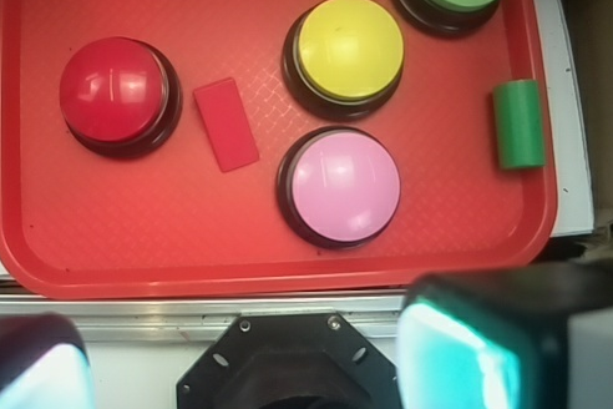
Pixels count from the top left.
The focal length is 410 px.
1. how wide would u say the red button is
Give it in centimeters. Format: JSON
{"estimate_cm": 7.1}
2. Camera-to-red button range, in centimeters? Format: JSON
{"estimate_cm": 26.6}
3. What's the depth of the red tray in this frame, in centimeters? Format: JSON
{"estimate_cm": 29.7}
4. Measure how far the red button at x=112, y=90 and the red tray at x=90, y=225 are from each other. Give it in centimeters. Format: JSON
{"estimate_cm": 9.9}
